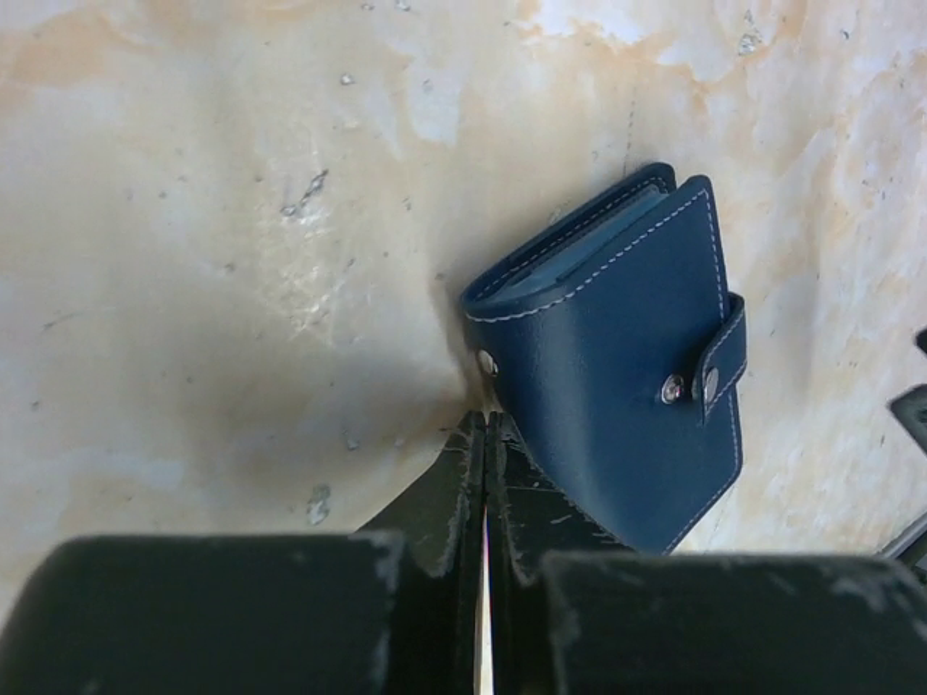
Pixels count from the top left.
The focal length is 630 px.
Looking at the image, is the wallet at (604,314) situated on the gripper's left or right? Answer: right
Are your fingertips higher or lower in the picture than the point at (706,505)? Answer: higher
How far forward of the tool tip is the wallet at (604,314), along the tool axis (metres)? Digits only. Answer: 0.017
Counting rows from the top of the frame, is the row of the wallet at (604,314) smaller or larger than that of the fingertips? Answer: smaller
